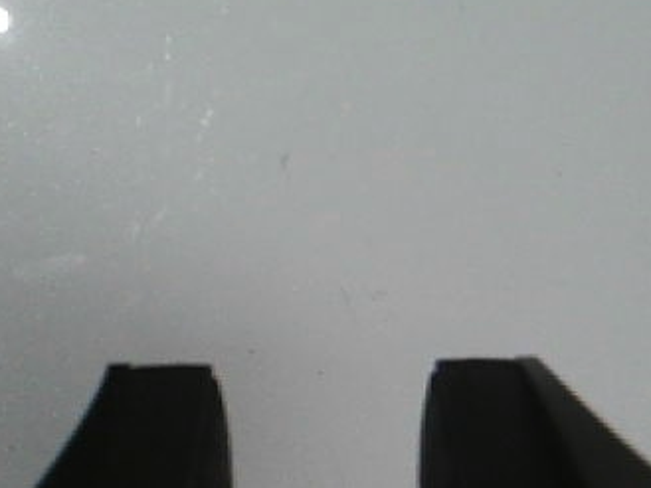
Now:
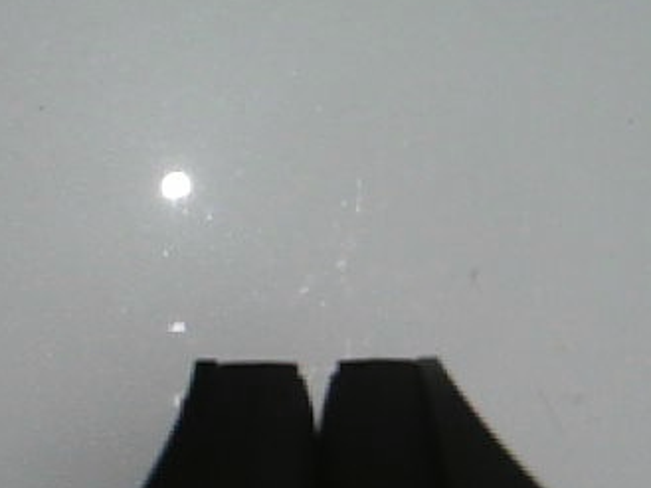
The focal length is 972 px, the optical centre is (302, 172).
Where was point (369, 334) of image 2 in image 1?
[170, 221]
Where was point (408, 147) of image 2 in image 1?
[228, 18]
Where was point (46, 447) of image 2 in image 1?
out of view
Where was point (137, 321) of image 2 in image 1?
out of view
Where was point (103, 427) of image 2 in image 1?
out of view
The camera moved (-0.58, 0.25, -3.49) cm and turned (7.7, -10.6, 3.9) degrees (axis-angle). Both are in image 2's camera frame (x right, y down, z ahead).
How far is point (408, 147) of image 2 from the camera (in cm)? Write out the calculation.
In image 1: (228, 18)
Lens distortion: small
Corrected for the turn = (228, 18) rotated by (-7.7, 10.6, -3.9) degrees = (403, 149)
Parallax in x = 403 − 408 = -5 px, too small to triangulate
Depth by eye ≈ 43.4 cm
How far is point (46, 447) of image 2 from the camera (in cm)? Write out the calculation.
In image 1: out of view, so can't triangulate
Depth by eye ≈ 37.3 cm
